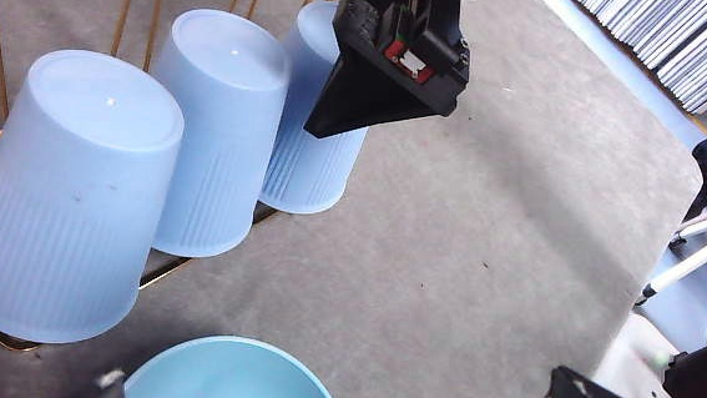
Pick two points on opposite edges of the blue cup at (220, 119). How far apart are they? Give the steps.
Real size ≈ 12.7 cm
Opposite edges: (220, 11), (220, 252)
Apparent size = 252 - 11 = 241 px
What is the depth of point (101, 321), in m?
0.27
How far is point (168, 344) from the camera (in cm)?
33.2
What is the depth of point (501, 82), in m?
0.68
